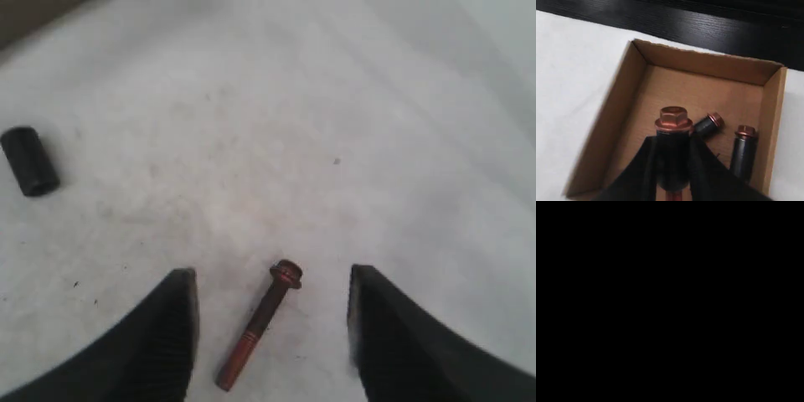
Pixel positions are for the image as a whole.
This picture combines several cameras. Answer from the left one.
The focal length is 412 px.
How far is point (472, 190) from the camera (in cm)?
28.5
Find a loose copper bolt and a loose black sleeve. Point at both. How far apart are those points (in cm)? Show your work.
Loose copper bolt: at (258, 329), depth ~ 20.2 cm
Loose black sleeve: at (29, 161), depth ~ 19.5 cm
Difference across the image ~ 13.4 cm
Depth difference = 20.2 - 19.5 = 0.7 cm
Distance = sqrt(difference across the image**2 + depth difference**2) = sqrt(13.4**2 + 0.7**2) = 13.4 cm
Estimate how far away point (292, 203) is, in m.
0.240
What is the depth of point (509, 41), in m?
0.364
